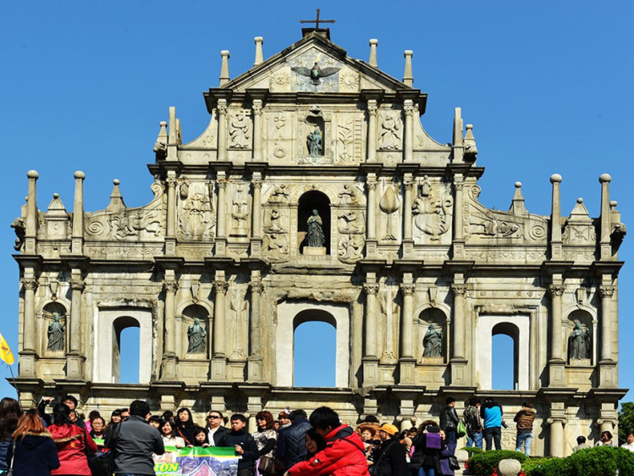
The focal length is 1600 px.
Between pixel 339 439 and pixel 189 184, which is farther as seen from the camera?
pixel 189 184

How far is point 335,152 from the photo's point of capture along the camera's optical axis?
45.7 meters

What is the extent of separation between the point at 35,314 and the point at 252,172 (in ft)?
23.8

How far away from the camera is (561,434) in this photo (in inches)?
1695

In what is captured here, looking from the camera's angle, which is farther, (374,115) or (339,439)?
(374,115)

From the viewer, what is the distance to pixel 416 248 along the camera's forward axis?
45001mm

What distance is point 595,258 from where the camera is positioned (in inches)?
1761

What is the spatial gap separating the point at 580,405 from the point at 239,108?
41.8 feet

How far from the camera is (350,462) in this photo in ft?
62.6

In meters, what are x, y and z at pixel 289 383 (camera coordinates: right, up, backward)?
(-0.75, -4.02, -44.37)

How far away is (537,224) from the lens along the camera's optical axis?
45095 mm

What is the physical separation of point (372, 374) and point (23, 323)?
987 cm

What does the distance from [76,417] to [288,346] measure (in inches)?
727

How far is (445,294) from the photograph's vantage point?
147ft

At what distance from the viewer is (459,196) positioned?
148ft

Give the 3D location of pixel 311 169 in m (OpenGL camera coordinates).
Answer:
(-0.17, 1.93, -45.41)

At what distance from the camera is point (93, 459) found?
71.9 feet

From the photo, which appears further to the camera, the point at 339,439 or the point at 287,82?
the point at 287,82

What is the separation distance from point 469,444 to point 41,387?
11862 millimetres

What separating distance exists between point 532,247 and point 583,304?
2116mm

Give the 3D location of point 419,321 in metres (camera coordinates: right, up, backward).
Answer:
(2.86, -2.32, -44.63)
